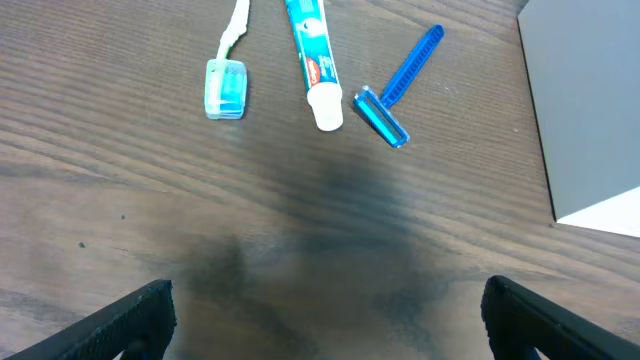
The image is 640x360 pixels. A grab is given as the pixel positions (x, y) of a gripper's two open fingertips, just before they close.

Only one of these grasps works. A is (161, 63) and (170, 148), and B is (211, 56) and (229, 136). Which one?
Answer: B

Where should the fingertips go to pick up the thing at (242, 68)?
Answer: [[189, 93], [264, 94]]

